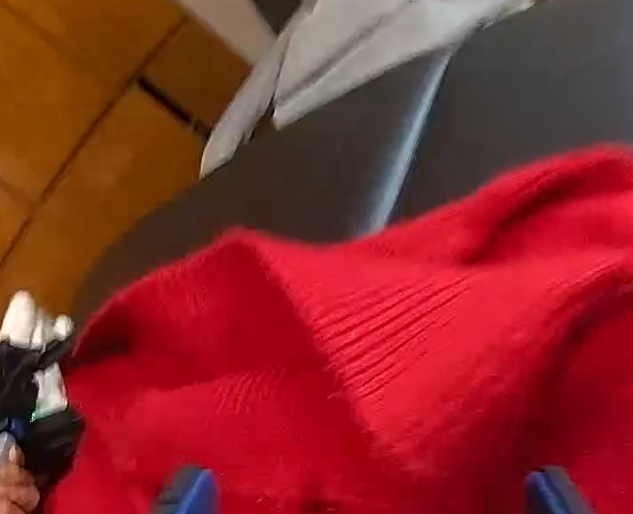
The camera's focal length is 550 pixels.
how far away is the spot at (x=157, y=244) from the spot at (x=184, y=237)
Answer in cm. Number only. 13.2
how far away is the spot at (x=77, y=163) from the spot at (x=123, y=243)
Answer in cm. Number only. 33.6
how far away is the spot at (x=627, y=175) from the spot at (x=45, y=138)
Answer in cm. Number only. 130.0
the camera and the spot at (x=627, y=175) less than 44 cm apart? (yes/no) Yes
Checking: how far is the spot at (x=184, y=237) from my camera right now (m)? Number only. 0.686
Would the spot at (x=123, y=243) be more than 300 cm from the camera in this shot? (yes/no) No
